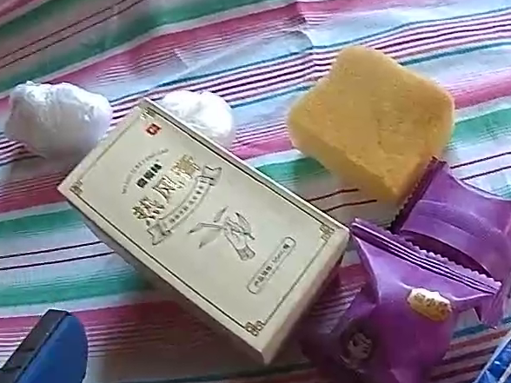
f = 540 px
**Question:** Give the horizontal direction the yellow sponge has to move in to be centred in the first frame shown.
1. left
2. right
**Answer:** 1

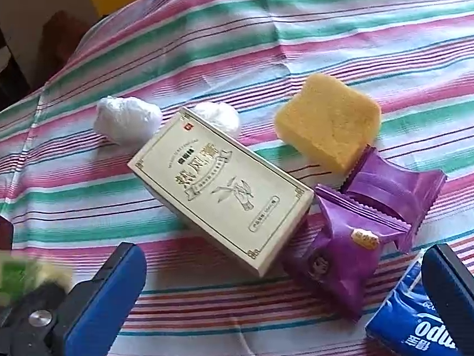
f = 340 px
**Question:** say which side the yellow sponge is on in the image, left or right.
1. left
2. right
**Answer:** 2

